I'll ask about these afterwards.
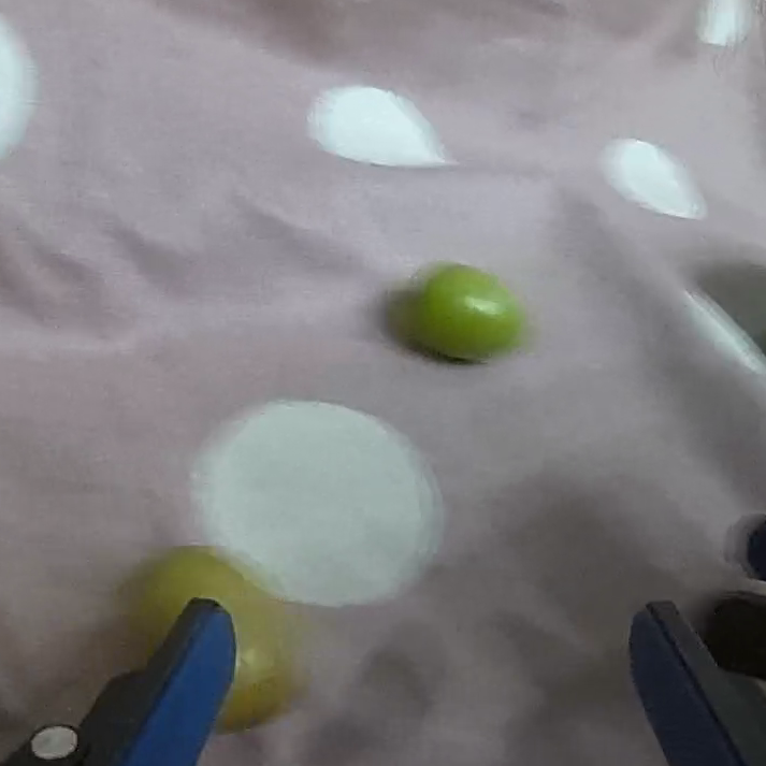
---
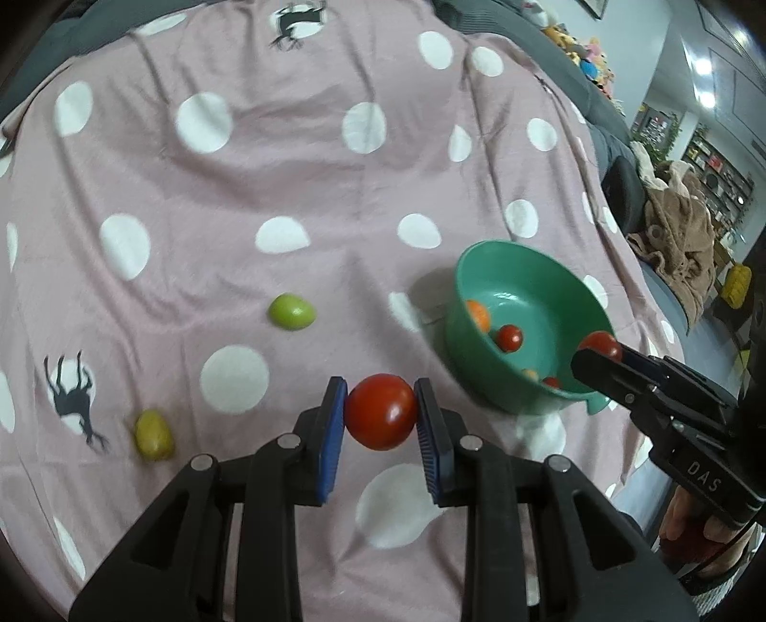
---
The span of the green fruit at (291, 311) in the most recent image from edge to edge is 4.3 centimetres.
